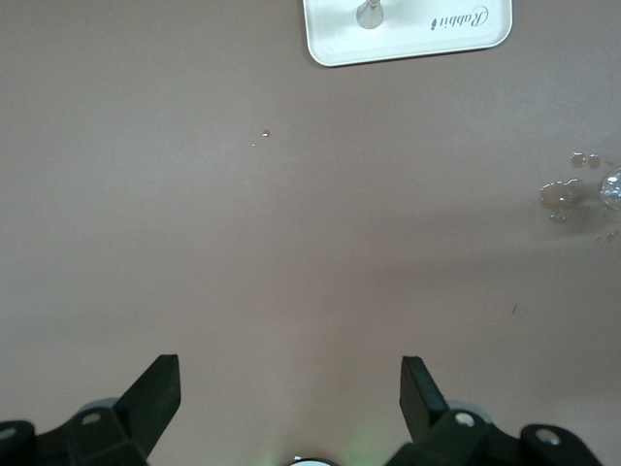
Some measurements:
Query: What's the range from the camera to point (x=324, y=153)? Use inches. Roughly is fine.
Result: roughly 24 inches
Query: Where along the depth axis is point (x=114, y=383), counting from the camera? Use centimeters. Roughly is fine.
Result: roughly 67 centimeters
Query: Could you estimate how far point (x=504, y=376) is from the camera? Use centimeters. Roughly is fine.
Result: roughly 65 centimeters
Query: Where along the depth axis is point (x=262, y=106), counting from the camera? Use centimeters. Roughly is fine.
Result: roughly 59 centimeters
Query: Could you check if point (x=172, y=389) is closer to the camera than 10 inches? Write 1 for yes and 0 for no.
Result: 1
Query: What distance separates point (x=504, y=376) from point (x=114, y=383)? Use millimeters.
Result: roughly 691 millimeters
